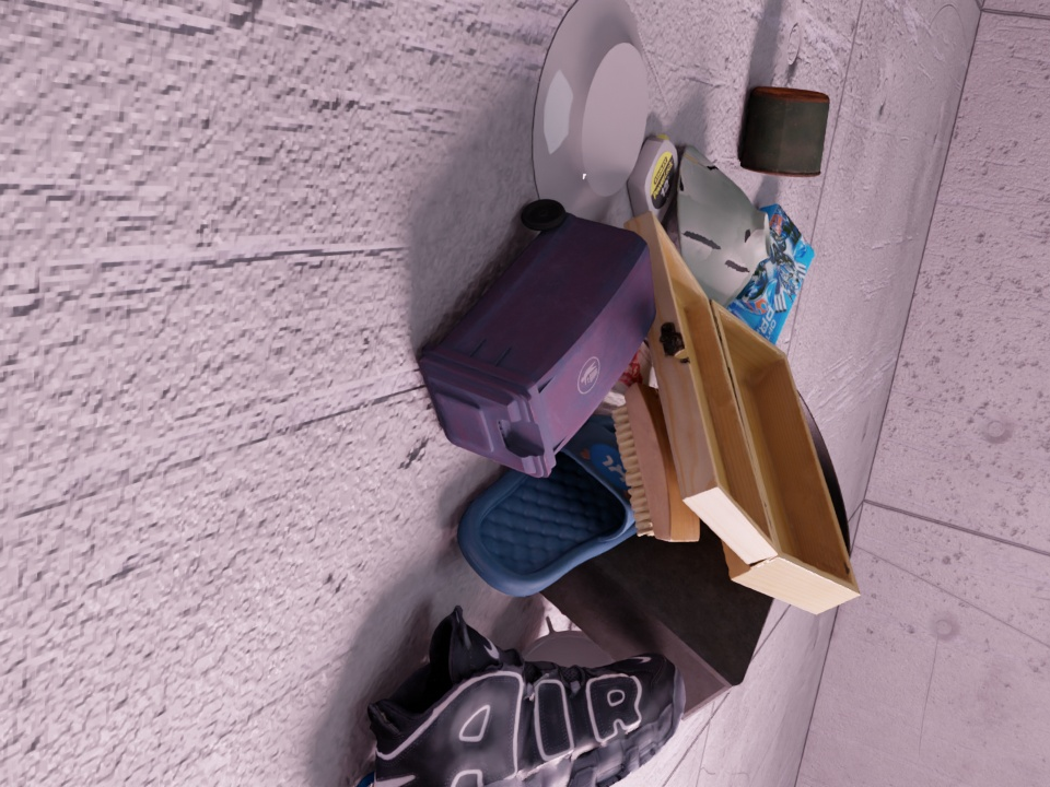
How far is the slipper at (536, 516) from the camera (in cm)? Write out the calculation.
Edges: (470, 567), (623, 467)
Physical span across the view: about 13.5 cm
Apparent span = sqrt((623 - 470)^2 + (567 - 467)^2) = 183 px
Focal length: about 1000 px
Distance = focal length * physical span / apparent span = 1000 * 13.5 / 183 = 73.8 cm
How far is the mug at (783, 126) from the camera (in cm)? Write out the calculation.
Edges: (739, 131), (826, 131)
Physical span across the view: about 9.0 cm
Apparent span = 826 - 739 = 87 px
Distance = focal length * physical span / apparent span = 1000 * 9.0 / 87 = 103.4 cm
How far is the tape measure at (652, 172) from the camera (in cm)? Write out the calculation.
Edges: (661, 134), (643, 214)
Physical span across the view: about 6.8 cm
Apparent span = sqrt((661 - 643)^2 + (214 - 134)^2) = 82 px
Distance = focal length * physical span / apparent span = 1000 * 6.8 / 82 = 82.9 cm
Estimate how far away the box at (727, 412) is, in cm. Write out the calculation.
Edges: (649, 214), (766, 596)
Physical span across the view: about 31.2 cm
Apparent span = sqrt((766 - 649)^2 + (596 - 214)^2) = 400 px
Distance = focal length * physical span / apparent span = 1000 * 31.2 / 400 = 78.0 cm
